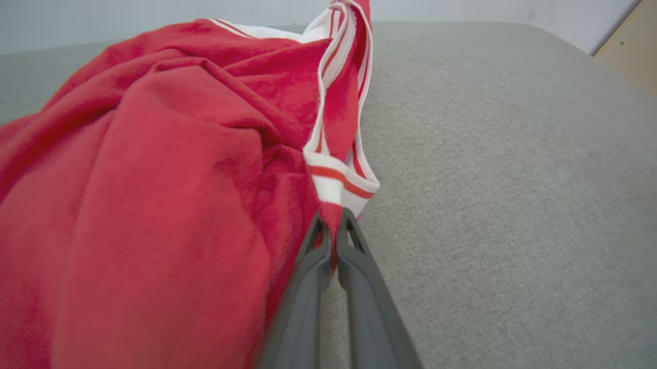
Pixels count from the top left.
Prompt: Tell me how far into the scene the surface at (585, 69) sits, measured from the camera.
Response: I'd estimate 31.6 cm.

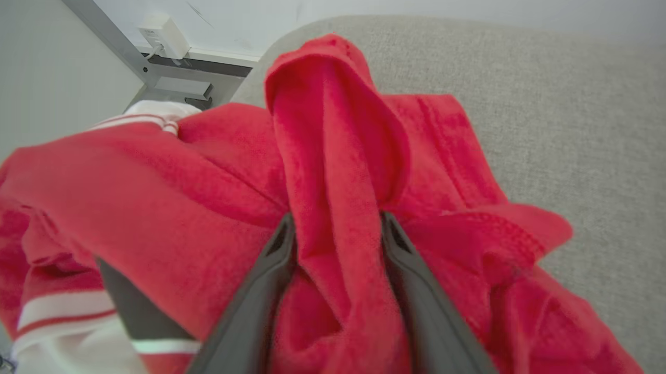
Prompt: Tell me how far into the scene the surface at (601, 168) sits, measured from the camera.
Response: I'd estimate 10.3 cm.

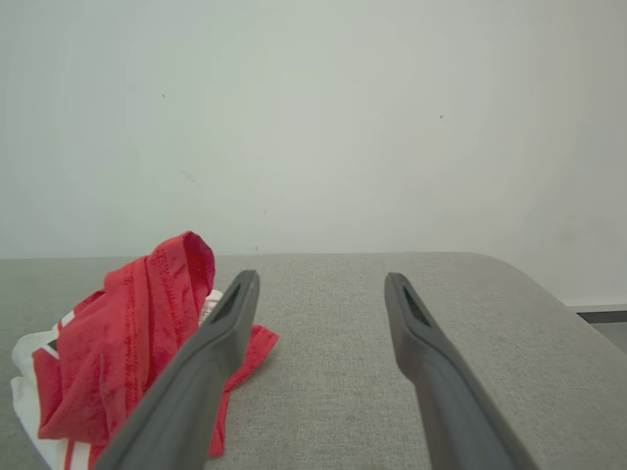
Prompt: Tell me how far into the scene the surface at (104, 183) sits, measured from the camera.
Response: I'd estimate 70.1 cm.

